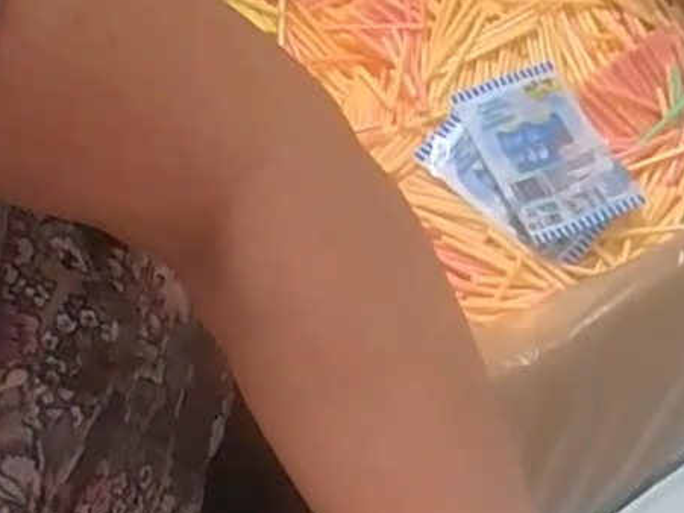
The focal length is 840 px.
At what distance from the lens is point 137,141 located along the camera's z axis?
7.97 inches

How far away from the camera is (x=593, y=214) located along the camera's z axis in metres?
0.441

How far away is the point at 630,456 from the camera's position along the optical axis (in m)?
0.372

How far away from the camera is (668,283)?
0.349 m

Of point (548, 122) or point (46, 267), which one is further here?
point (548, 122)

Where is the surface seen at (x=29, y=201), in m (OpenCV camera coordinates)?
(-0.081, -0.014, 0.222)

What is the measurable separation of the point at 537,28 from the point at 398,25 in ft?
0.273

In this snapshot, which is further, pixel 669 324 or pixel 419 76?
pixel 419 76

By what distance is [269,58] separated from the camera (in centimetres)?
22.1

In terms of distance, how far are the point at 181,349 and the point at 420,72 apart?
0.223m

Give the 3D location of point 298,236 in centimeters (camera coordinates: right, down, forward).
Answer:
(-1.1, -0.5, 21.7)

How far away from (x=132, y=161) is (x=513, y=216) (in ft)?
0.925

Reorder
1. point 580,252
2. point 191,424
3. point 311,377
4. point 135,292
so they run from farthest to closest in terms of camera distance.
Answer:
point 580,252
point 191,424
point 135,292
point 311,377

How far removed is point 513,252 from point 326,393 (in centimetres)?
24.2

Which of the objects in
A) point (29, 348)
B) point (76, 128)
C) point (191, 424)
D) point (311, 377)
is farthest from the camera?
point (191, 424)

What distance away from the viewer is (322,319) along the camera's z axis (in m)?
0.221

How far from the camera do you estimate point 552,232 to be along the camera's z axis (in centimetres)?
44.0

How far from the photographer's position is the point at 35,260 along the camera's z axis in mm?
273

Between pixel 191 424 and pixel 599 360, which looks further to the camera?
pixel 191 424

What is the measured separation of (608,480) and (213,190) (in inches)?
9.77

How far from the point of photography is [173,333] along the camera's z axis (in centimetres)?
35.7

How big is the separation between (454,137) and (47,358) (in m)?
0.268

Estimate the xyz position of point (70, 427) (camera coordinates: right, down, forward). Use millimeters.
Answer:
(-89, 56, 278)
